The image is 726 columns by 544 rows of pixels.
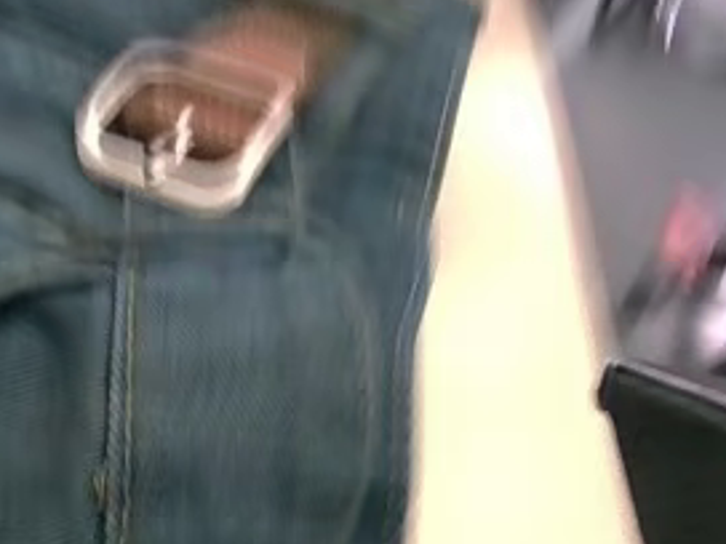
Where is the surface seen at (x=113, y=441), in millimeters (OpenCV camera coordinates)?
(-44, 30, 183)

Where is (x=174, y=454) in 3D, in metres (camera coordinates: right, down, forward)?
(-0.034, 0.033, 0.185)

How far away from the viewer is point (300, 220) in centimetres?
25.0

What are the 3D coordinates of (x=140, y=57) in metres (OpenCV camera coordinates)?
(-0.058, -0.055, 0.272)

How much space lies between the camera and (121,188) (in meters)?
0.232

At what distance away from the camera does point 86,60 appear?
264 millimetres

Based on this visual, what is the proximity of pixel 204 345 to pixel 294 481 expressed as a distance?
0.031 m

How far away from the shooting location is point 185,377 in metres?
0.195

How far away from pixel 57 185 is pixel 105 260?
26mm

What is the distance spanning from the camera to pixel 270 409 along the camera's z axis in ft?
0.659

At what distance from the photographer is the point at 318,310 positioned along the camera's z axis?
0.225 meters

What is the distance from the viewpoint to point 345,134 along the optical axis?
28.1 centimetres

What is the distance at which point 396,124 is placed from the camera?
29.2cm

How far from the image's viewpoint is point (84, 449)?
18.1cm
